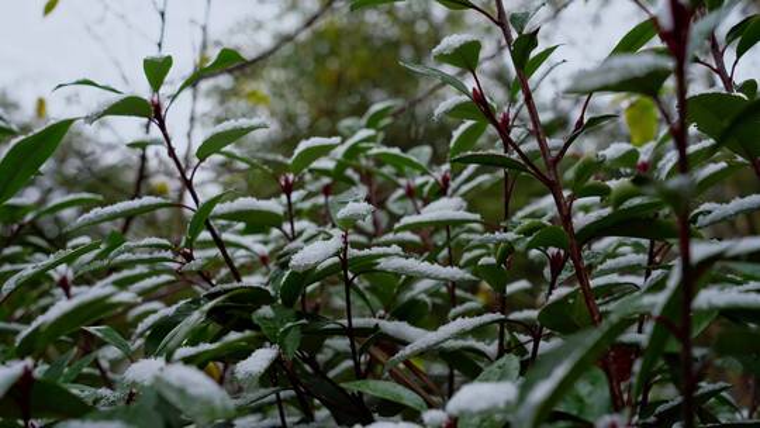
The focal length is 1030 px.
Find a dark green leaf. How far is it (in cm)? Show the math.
Pixel: (387, 392)
Edges: (342, 383), (427, 406)
Span in pixels = √((427 − 342)² + (406 − 383)²) = 88 px
Real span ≈ 5.4 cm
Depth = focal length × real span ÷ span in pixels = 1030 × 5.4 ÷ 88 = 63.2 cm
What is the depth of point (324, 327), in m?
0.746
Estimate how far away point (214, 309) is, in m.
0.753
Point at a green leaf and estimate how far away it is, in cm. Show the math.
Pixel: (72, 317)
Edges: (16, 344), (131, 293)
Span in pixels = √((131 − 16)² + (344 − 293)²) = 126 px
Real span ≈ 7.3 cm
Depth = focal length × real span ÷ span in pixels = 1030 × 7.3 ÷ 126 = 59.7 cm
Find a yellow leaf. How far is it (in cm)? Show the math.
Pixel: (642, 121)
Edges: (641, 145), (642, 97)
Span in pixels = √((642 − 641)² + (145 − 97)²) = 48 px
Real span ≈ 5.5 cm
Depth = focal length × real span ÷ span in pixels = 1030 × 5.5 ÷ 48 = 118.0 cm
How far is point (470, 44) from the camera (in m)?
0.724
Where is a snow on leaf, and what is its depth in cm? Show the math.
Pixel: (442, 337)
Edges: (386, 363), (498, 314)
Span in pixels = √((498 − 386)² + (363 − 314)²) = 122 px
Real span ≈ 8.2 cm
Depth = focal length × real span ÷ span in pixels = 1030 × 8.2 ÷ 122 = 69.2 cm
